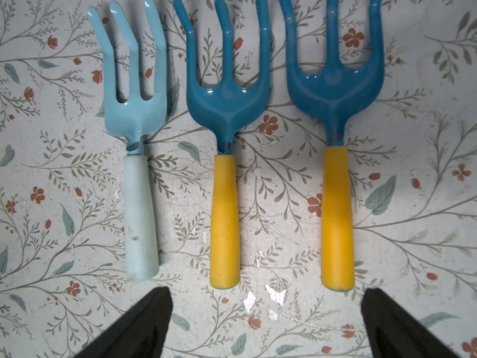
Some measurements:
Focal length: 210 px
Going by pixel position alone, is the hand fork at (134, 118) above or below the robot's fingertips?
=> above
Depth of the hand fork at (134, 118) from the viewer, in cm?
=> 19.3
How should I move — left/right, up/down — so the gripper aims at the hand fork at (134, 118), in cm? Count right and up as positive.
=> [-12.4, 4.7]
